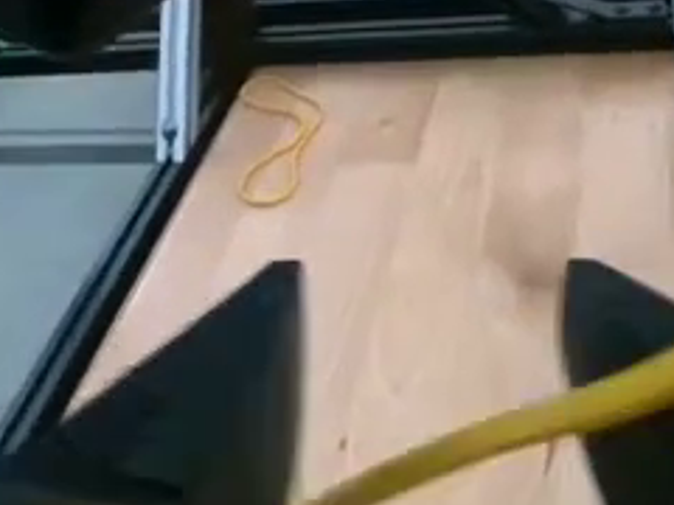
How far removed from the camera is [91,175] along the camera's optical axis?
195.2cm

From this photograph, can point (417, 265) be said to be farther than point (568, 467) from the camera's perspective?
Yes

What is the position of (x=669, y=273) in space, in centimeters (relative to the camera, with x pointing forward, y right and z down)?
(43.1, 15.7, 0.9)

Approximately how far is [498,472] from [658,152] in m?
0.213

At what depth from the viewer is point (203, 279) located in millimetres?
501

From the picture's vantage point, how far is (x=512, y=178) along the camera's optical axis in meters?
0.503

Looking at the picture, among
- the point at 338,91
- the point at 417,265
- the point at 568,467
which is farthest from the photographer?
the point at 338,91

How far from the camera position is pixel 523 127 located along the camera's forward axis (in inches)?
20.94

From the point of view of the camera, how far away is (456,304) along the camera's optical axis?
447 mm

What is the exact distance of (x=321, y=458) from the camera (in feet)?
1.320

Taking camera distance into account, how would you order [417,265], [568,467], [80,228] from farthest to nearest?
[80,228]
[417,265]
[568,467]

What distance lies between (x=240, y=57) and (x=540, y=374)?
13.32 inches

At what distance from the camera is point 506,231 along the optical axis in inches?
18.74

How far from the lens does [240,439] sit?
0.235ft

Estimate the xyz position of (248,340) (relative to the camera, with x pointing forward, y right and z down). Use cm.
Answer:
(8.2, -0.8, 0.8)

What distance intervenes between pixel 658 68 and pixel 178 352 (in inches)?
20.69

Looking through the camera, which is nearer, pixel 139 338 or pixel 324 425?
pixel 324 425

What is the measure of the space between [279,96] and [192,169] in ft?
0.272

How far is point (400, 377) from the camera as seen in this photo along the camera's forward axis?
1.395 ft

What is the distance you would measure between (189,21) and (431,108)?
168 millimetres

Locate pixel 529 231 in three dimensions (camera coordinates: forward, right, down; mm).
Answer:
(471, 99, -12)

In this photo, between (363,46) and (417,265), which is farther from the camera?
(363,46)
